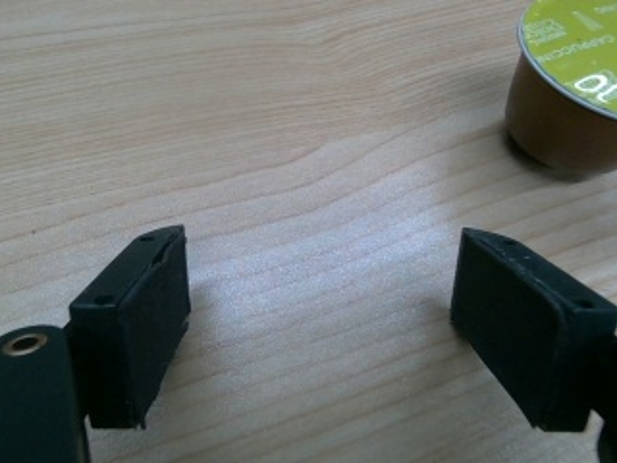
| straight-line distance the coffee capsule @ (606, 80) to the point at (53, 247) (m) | 0.147 |
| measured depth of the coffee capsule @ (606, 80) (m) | 0.101 |
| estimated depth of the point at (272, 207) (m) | 0.123 |
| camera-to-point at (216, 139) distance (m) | 0.134 |
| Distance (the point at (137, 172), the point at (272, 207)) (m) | 0.044 |
